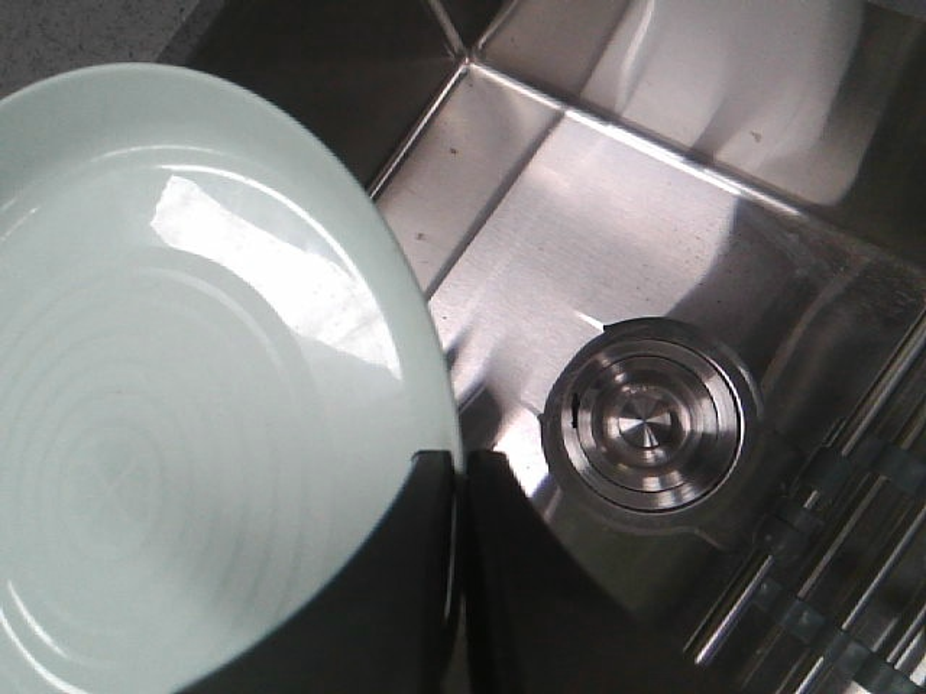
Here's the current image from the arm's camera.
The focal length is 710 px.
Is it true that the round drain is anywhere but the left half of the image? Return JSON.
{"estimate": "yes"}
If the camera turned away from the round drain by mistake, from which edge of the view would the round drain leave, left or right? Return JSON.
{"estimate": "right"}
